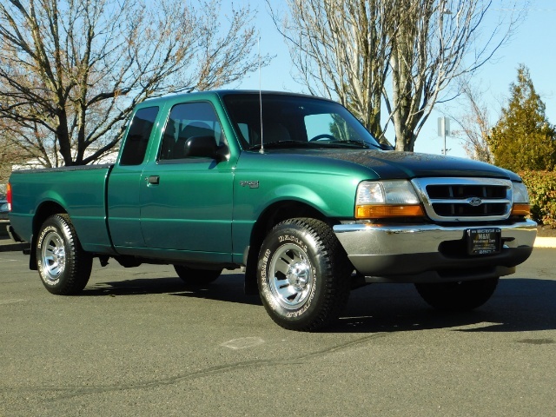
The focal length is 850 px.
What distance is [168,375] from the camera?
4953 mm

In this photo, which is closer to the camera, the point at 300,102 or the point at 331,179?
the point at 331,179

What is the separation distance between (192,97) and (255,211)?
1.56 m

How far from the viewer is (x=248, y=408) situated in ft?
13.8

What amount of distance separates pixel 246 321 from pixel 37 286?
12.8 ft

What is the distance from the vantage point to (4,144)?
3584 centimetres

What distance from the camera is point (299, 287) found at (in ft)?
20.8

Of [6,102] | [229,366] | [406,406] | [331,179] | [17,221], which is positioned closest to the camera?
[406,406]

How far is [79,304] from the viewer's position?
26.8 ft

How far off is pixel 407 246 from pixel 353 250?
37 cm

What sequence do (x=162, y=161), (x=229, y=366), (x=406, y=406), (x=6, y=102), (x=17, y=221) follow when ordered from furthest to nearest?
(x=6, y=102) → (x=17, y=221) → (x=162, y=161) → (x=229, y=366) → (x=406, y=406)

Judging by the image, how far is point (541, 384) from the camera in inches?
181

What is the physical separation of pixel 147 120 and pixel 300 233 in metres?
2.54

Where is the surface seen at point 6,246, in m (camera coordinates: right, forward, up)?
(-5.93, 18.64, -0.83)

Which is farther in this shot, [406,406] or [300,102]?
[300,102]

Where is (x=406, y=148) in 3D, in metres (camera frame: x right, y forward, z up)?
(3.08, 20.52, 1.45)

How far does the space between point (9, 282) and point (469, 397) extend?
7321 millimetres

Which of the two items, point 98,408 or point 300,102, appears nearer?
point 98,408

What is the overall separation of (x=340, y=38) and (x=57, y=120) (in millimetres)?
7629

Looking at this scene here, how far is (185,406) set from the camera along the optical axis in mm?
4285

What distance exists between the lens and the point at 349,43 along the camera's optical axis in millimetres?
19672

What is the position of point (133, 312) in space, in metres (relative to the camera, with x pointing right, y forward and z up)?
(-1.29, 7.59, -0.92)

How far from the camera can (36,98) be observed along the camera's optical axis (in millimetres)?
20641
